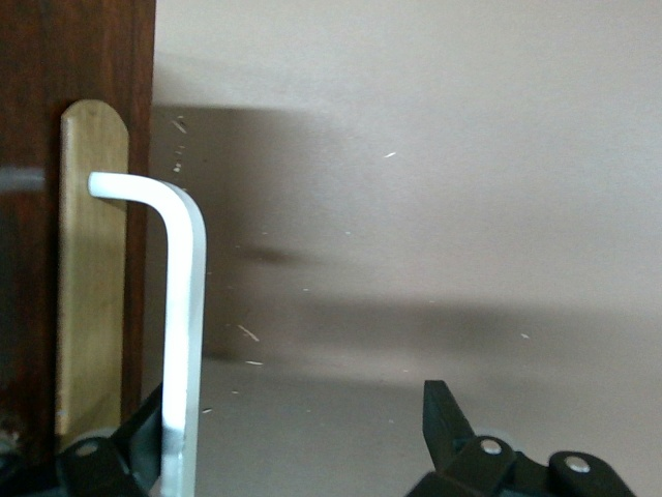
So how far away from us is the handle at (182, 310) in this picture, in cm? 12.1 cm from the camera.
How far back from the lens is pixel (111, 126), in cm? Approximately 13.9 cm.
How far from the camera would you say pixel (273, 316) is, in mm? 271 mm.
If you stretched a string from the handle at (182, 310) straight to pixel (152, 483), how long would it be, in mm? Roughly 48 mm in a straight line.
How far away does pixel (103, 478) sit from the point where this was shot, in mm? Pixel (103, 478) sits about 96 mm away.
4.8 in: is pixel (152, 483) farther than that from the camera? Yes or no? no
